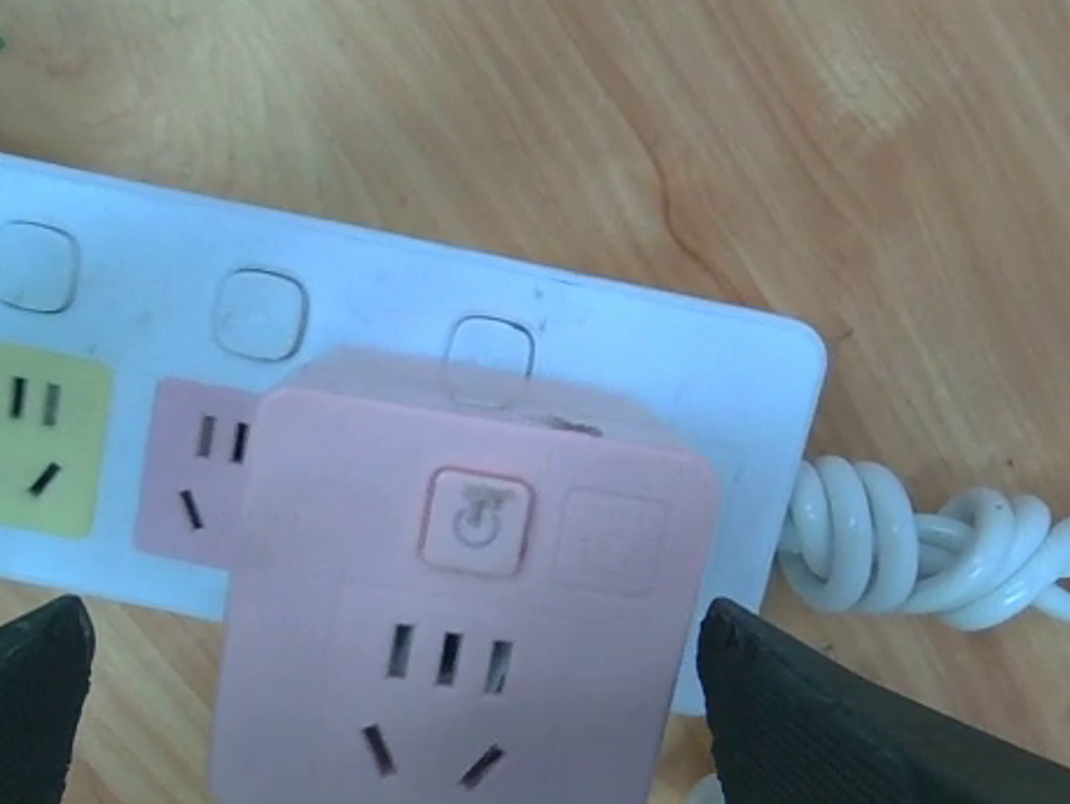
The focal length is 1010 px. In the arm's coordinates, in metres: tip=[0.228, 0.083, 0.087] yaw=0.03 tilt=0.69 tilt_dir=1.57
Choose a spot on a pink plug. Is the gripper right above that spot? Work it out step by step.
Pink plug: at (473, 541)
Where the gripper would land: (392, 619)
Offset right in the image ~ 0.012 m
Offset up in the image ~ 0.017 m
Image right, in the arm's axes = (cos(yaw), sin(yaw)) = (cos(0.03), sin(0.03)) = (1.000, 0.030)
Image up, in the arm's axes = (-sin(yaw), cos(yaw)) = (-0.030, 1.000)
Move = offset right * image right + offset up * image up = 0.012 * (1.000, 0.030) + 0.017 * (-0.030, 1.000) = (0.011, 0.017) m
Goal = tip + move = (0.228, 0.083) + (0.011, 0.017) = (0.239, 0.100) m
Distance to move = sqrt(0.011**2 + 0.017**2) = 0.02025 m
Lined up (within 0.02 m)? 0.02025 >= 0.02, so no
